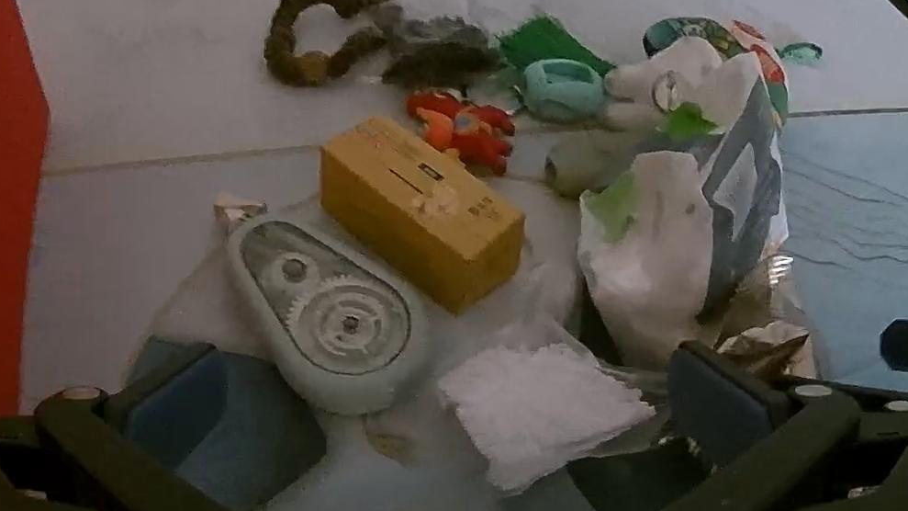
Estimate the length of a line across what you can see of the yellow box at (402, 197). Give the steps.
Physical span ≈ 8.0 cm
Edges: (328, 140), (508, 280)
Apparent span = √((508 - 328)² + (280 - 140)²) = 228 px
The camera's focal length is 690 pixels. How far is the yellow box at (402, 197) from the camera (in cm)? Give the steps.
Depth = focal length × physical span / apparent span = 690 × 8.0 / 228 = 24.2 cm
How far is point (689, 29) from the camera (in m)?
0.312
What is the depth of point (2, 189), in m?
0.204
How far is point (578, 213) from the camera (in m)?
0.274
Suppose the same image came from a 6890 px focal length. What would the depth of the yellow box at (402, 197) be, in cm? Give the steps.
Depth = focal length × physical span / apparent span = 6890 × 8.0 / 228 = 241.8 cm
